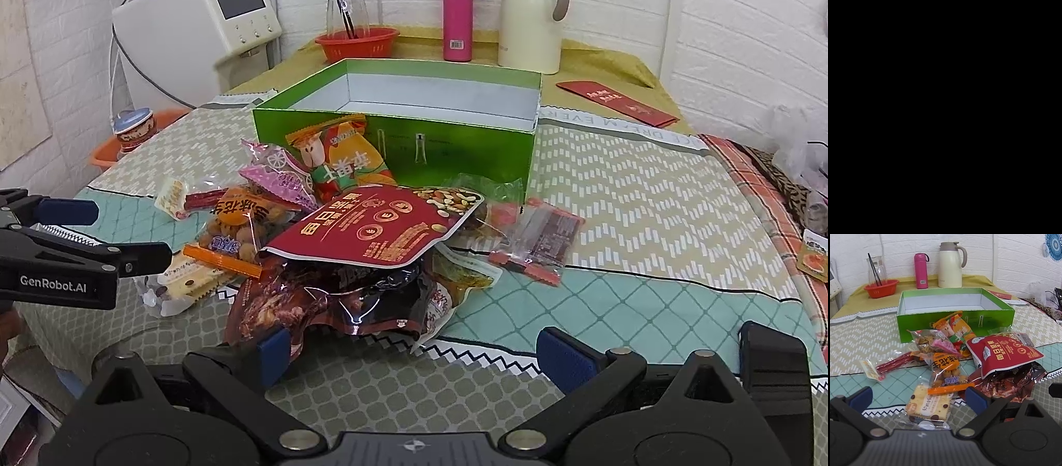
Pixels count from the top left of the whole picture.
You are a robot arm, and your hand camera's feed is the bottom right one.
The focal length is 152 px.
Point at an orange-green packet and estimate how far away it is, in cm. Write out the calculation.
Pixel: (956, 332)
Edge pixels: (946, 316), (968, 356)
Size in the image = √((968 - 946)² + (356 - 316)²) = 46 px
Actual size ≈ 8.8 cm
Distance = focal length × actual size / size in the image = 152 × 8.8 / 46 = 29.1 cm
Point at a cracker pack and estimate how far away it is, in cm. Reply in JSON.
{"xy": [929, 406], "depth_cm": 19.6}
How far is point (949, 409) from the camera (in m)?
0.20
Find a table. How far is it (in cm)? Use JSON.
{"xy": [837, 346], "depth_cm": 36.1}
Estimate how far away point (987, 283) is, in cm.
81.3
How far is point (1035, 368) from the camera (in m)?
0.19
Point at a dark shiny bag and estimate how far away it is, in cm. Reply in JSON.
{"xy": [1010, 383], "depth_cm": 19.6}
